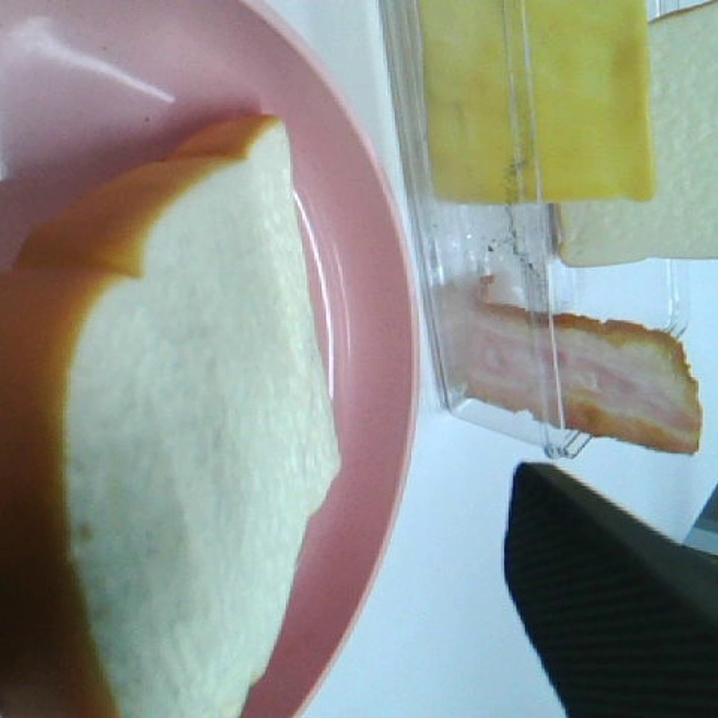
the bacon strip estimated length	3.5 inches
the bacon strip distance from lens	9.2 inches
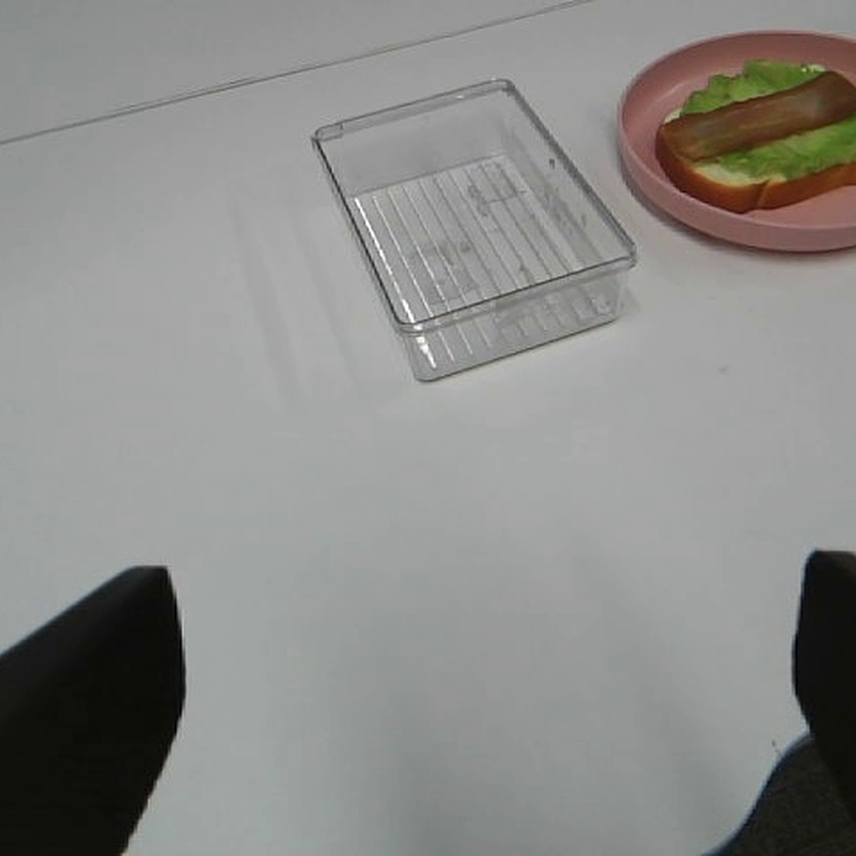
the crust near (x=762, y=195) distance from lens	20.7 inches
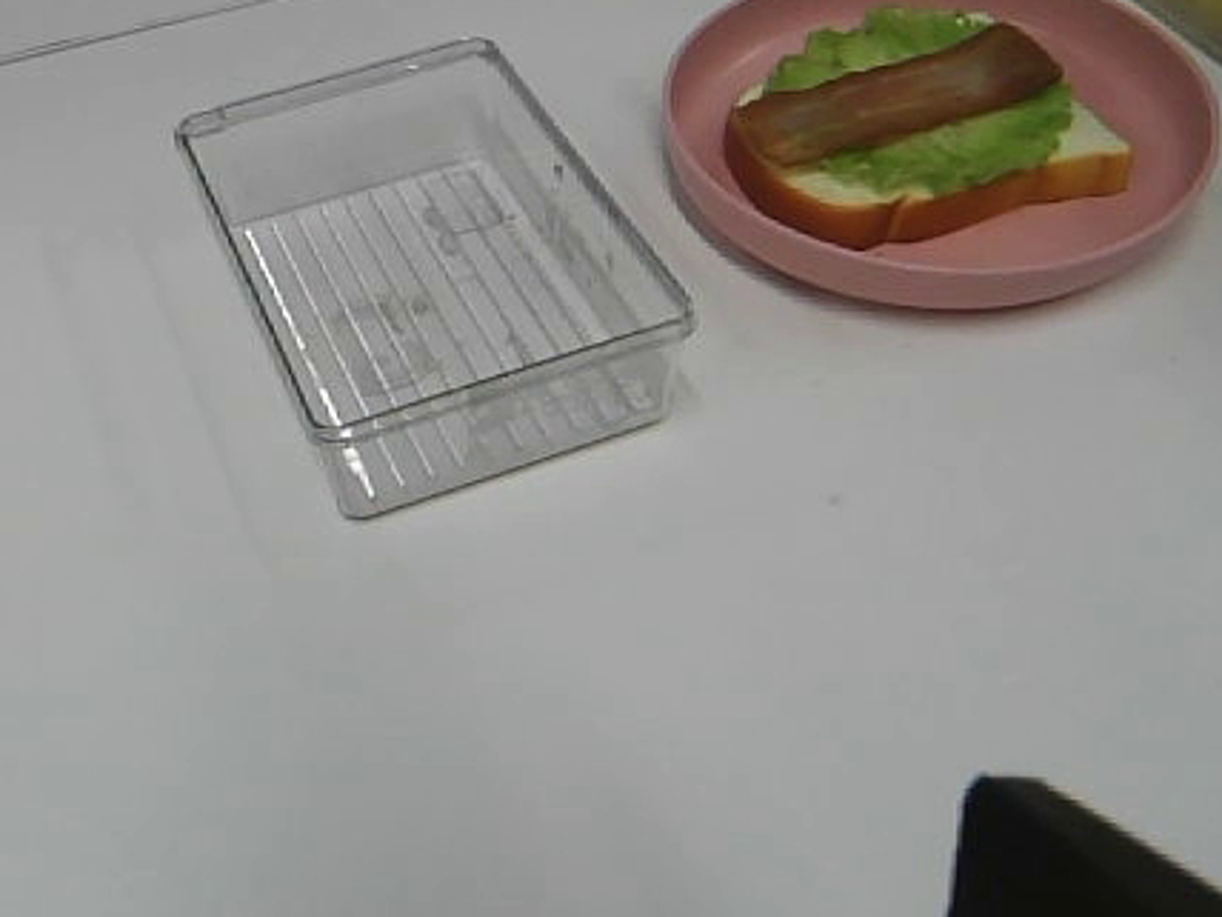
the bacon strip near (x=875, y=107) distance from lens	21.6 inches
